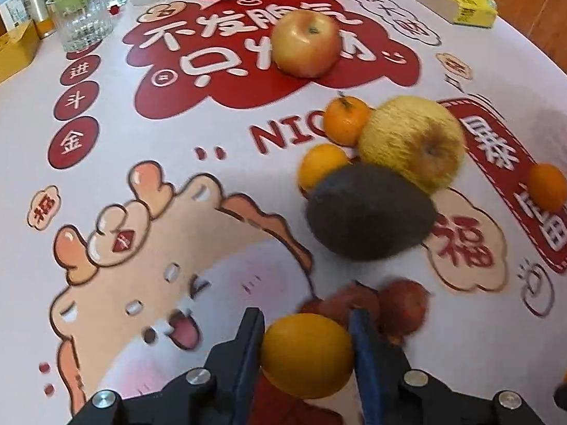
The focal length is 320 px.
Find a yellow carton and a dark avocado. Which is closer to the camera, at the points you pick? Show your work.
Yellow carton: pixel (460, 7), depth ≈ 37.4 cm
Dark avocado: pixel (365, 212), depth ≈ 15.6 cm
Compare the depths: 15.6 < 37.4
Answer: dark avocado
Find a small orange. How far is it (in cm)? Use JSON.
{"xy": [546, 180], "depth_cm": 21.7}
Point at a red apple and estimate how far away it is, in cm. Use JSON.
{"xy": [304, 38], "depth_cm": 23.3}
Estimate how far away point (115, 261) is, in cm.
17.6
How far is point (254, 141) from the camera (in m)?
0.230
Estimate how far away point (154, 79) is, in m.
0.257
